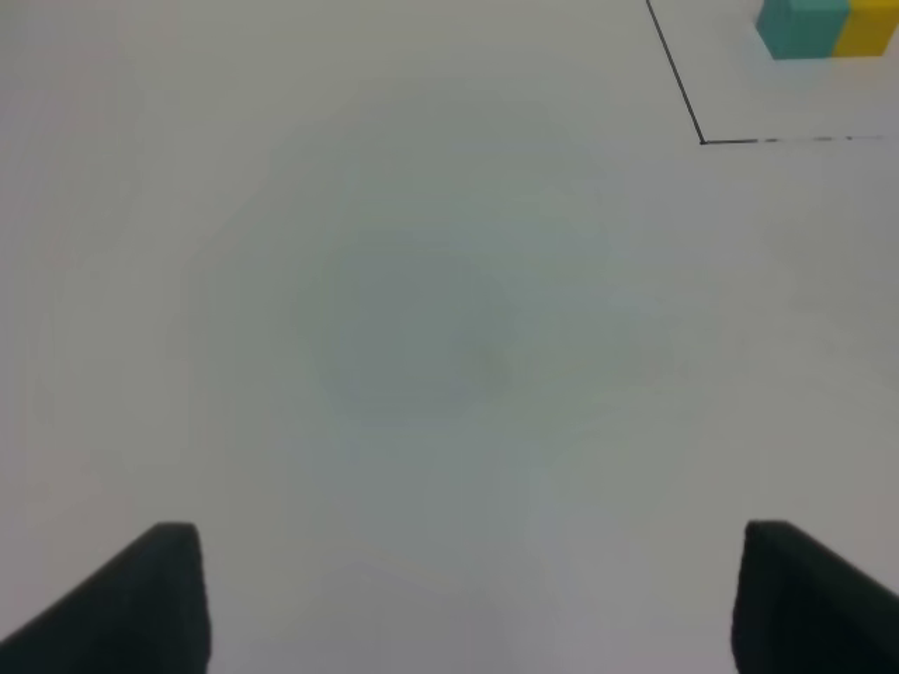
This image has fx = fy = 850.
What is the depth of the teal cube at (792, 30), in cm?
55.0
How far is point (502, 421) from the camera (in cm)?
40.4
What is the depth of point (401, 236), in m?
0.47
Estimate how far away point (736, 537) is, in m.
0.37
